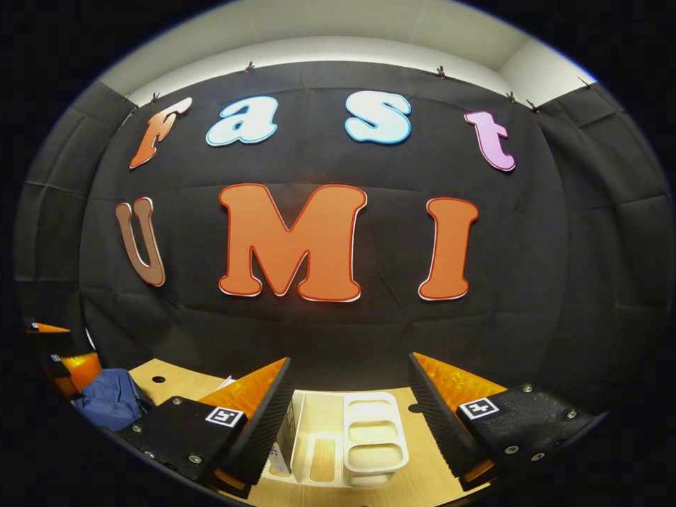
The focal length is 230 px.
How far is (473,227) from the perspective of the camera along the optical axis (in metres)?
0.542

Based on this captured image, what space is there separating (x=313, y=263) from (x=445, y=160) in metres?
0.485

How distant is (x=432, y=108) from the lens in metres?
0.566

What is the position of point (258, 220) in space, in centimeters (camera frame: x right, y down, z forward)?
(-19.1, -8.9, 51.3)

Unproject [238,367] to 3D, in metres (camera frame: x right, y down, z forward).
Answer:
(-0.316, 0.406, 0.579)

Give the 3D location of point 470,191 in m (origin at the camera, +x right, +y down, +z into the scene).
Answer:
(0.372, -0.202, 0.542)

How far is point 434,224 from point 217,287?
591 mm

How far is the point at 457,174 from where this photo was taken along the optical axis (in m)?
0.542

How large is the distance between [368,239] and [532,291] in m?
0.625

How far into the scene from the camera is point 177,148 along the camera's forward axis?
489 mm

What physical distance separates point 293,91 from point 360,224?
0.587m

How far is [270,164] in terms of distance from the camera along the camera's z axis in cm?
52.9

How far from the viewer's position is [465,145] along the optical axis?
0.553 meters

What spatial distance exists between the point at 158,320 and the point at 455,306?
90.8cm

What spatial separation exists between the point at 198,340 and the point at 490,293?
90.4cm

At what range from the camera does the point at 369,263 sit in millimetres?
535

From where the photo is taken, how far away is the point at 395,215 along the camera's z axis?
52.9 cm

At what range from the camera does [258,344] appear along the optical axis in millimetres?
563
